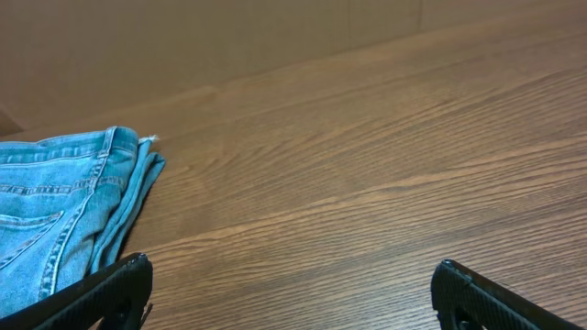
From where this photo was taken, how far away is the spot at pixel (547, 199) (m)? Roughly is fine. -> 0.27
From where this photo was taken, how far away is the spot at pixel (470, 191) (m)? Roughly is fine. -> 0.29
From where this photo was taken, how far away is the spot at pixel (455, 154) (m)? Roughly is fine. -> 0.33
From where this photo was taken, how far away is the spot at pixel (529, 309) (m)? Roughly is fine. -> 0.06
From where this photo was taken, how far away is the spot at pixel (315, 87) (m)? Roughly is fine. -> 0.50
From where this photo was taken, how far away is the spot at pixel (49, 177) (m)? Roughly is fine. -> 0.34
